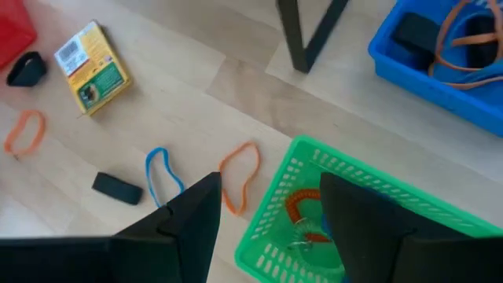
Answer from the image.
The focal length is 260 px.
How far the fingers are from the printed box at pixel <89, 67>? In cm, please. 30.5 centimeters
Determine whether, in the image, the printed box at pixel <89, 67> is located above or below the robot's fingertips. above
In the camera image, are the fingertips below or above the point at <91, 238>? above
